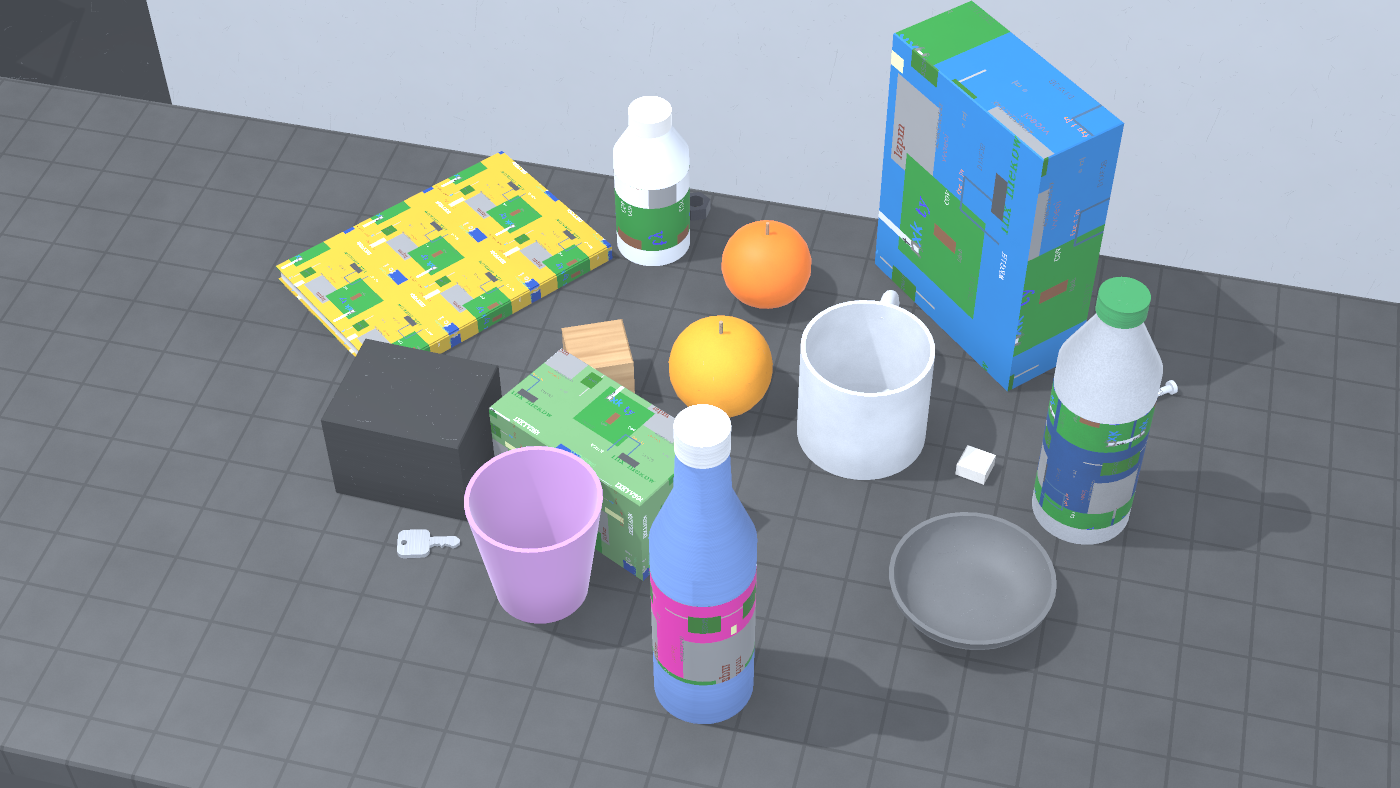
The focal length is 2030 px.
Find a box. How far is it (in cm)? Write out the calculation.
Position in the image: (411, 427)
Edge pixels: (326, 411), (492, 445)
Span in pixels = sqrt((492 - 326)^2 + (445 - 411)^2) = 169 px
Physical span: about 10.9 cm
Depth = focal length * physical span / span in pixels = 2030 * 10.9 / 169 = 130.9 cm
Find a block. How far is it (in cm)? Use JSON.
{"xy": [975, 464], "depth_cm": 132.4}
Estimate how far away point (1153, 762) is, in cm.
118.3
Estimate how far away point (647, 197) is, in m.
1.421
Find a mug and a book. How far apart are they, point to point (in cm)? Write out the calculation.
Mug: pixel (864, 364), depth: about 137.0 cm
Book: pixel (445, 261), depth: about 145.5 cm
Gap across the image: about 30.3 cm
Depth gap = 145.5 - 137.0 = 8.5 cm
Distance = sqrt(gap across the image^2 + depth gap^2) = sqrt(30.3^2 + 8.5^2) = 31.5 cm
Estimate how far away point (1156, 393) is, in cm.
121.1
